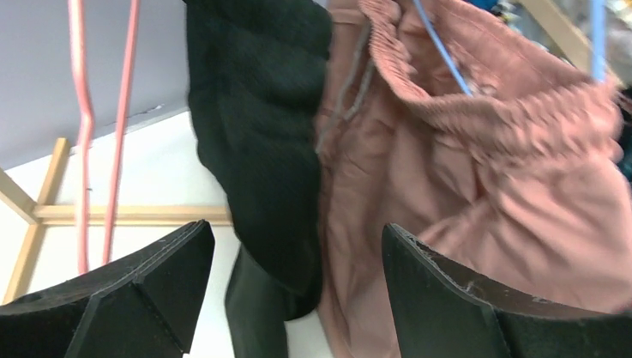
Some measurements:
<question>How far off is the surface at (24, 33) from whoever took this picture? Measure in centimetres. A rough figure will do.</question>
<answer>~45 cm</answer>
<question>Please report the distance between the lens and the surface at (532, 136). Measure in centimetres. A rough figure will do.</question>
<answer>~17 cm</answer>
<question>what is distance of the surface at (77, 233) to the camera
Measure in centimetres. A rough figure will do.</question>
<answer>~51 cm</answer>
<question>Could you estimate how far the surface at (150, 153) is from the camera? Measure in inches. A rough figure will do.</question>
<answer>~24 in</answer>
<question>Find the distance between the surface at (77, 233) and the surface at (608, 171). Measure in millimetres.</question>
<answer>~582 mm</answer>
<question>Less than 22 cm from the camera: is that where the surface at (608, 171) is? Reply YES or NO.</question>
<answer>YES</answer>
